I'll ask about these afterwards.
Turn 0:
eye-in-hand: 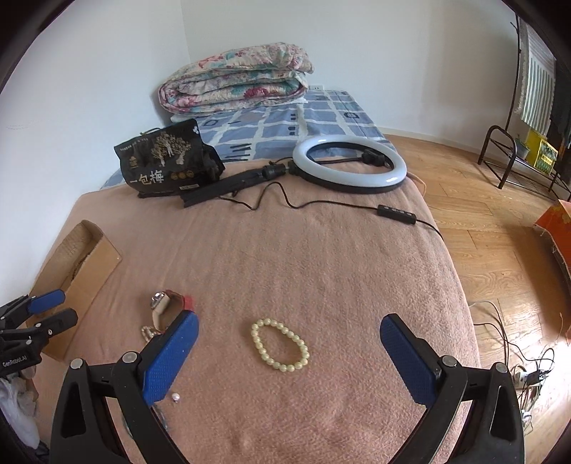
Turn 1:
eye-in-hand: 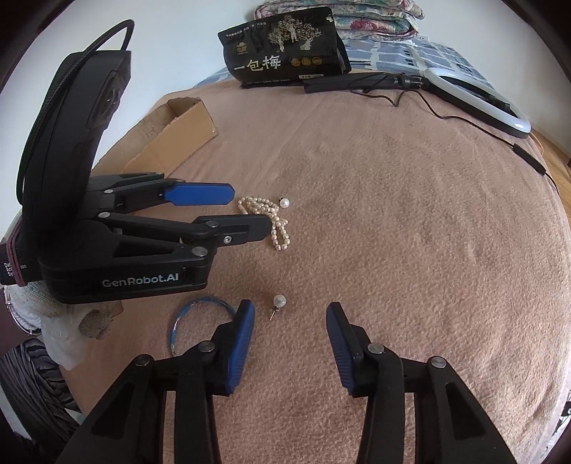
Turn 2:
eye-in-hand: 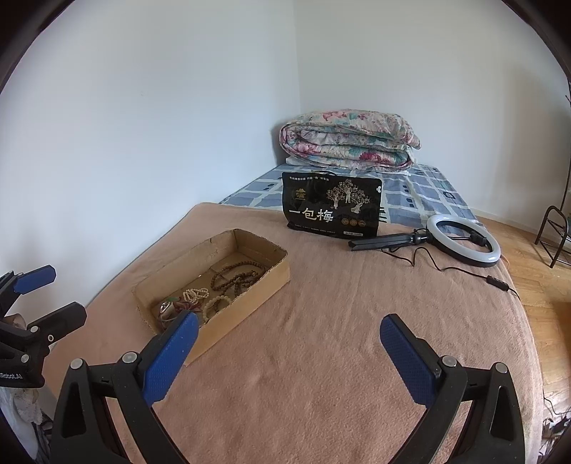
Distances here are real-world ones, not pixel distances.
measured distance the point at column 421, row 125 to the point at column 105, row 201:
172 cm
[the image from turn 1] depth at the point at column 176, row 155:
25 cm
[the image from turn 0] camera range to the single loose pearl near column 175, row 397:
18 cm
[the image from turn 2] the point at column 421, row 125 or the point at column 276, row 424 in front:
the point at column 276, row 424
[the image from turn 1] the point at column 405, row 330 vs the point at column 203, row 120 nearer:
the point at column 405, row 330
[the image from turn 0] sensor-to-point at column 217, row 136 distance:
67 cm
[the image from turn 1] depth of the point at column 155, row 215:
23 cm
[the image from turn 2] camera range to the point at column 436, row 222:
54 cm
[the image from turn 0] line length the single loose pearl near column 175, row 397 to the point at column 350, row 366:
20 cm
